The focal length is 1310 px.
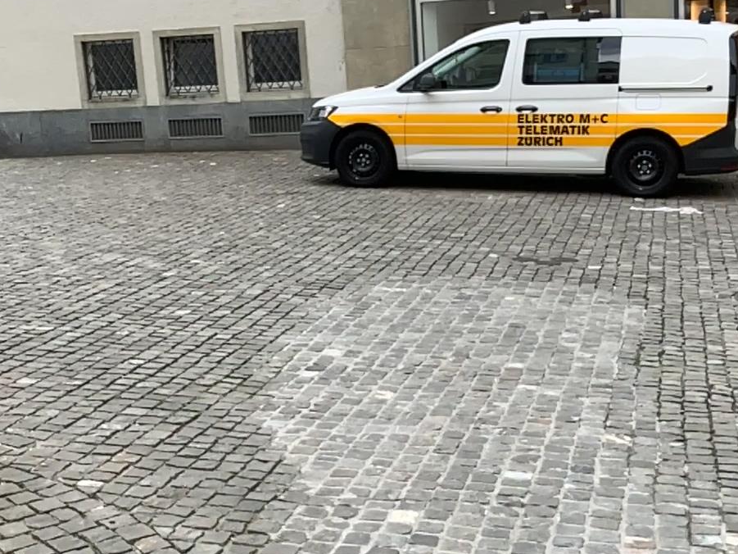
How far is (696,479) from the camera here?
492 cm

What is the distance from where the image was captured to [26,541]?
422 centimetres

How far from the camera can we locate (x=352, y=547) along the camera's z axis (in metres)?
4.20

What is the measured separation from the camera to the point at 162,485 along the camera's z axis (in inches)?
188

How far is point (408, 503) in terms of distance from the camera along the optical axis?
4604 mm

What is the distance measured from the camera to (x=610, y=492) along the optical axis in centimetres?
477
